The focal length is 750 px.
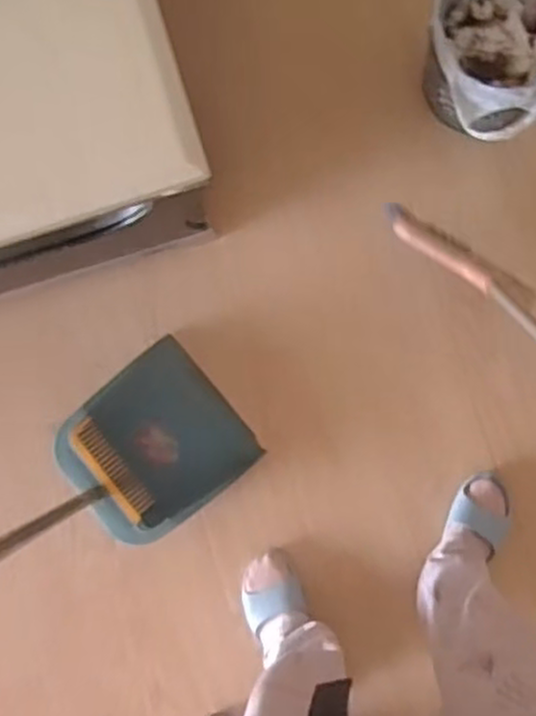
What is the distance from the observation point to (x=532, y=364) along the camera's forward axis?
1.25 m

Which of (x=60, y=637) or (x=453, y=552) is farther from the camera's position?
(x=60, y=637)

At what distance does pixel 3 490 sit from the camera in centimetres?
135.0

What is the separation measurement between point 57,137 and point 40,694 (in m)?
0.96

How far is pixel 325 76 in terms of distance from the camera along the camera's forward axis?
1.29m

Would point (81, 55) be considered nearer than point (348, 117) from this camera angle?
Yes

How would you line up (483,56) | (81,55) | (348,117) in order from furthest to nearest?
(348,117) > (483,56) > (81,55)

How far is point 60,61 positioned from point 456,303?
0.72 metres

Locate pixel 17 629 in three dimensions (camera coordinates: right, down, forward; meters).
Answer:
(-0.433, 0.470, 1.338)

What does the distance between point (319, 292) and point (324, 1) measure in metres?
0.52

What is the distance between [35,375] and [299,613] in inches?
23.85

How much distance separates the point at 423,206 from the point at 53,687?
105.4cm

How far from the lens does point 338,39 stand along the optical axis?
130.4 centimetres

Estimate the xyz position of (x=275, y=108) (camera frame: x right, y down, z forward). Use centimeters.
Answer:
(1.4, -43.4, 129.1)

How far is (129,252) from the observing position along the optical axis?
128.3cm

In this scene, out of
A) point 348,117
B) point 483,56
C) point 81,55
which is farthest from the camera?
point 348,117

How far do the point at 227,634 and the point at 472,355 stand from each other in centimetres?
63.4

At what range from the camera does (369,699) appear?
121.9 cm

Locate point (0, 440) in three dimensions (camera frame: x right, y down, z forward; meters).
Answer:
(-0.473, 0.145, 1.355)

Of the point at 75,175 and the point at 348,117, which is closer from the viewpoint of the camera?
the point at 75,175

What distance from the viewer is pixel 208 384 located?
1315 mm

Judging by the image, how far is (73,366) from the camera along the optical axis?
4.307 feet

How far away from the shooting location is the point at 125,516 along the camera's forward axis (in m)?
1.20
